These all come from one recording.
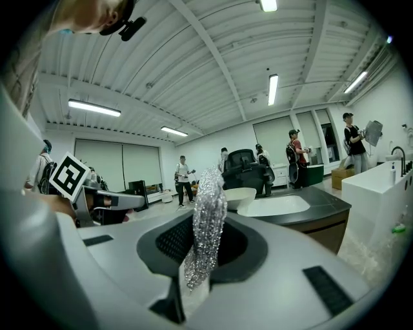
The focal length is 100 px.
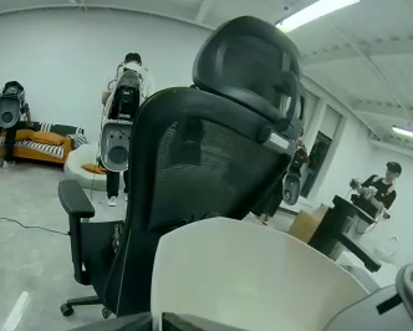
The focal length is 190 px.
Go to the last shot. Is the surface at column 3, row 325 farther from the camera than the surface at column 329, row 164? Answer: no
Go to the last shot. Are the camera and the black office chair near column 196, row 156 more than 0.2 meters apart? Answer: yes
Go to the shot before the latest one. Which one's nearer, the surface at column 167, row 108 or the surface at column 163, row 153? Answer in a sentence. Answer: The nearer one is the surface at column 167, row 108.
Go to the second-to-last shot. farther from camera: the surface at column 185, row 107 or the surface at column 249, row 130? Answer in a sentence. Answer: It would be the surface at column 249, row 130.
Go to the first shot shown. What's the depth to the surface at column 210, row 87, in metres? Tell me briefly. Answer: Somewhere near 1.92 meters.
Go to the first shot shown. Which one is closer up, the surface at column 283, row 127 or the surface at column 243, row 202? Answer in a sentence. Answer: The surface at column 243, row 202 is nearer.
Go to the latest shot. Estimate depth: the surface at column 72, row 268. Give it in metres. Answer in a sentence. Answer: It's roughly 0.87 meters from the lens.
